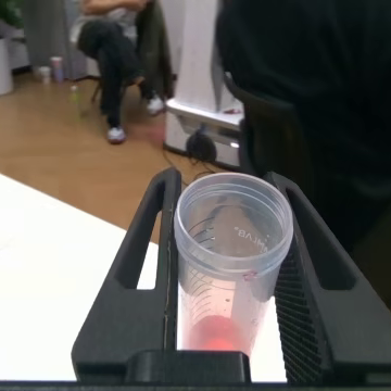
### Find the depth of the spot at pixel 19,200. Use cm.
The depth is 47.0 centimetres.

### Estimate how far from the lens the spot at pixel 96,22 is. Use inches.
It's about 81.4 inches away.

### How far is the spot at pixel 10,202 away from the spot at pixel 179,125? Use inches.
65.3 inches

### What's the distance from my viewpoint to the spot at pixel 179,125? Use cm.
I'd estimate 206.3 centimetres.

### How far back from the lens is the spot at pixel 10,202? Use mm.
I'd say 464 millimetres.

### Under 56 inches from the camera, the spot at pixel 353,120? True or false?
True

